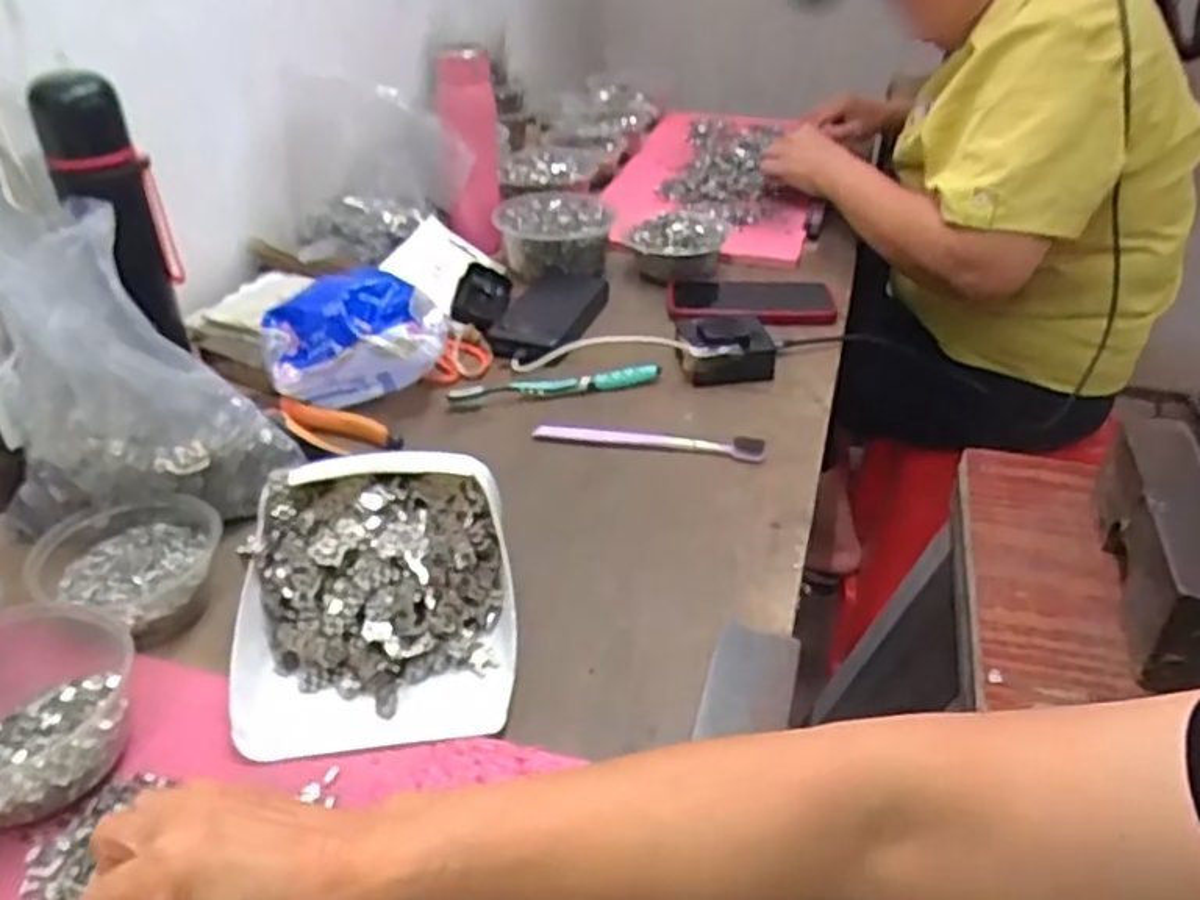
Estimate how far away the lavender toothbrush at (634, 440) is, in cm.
73.3
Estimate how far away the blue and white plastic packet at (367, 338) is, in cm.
76.4
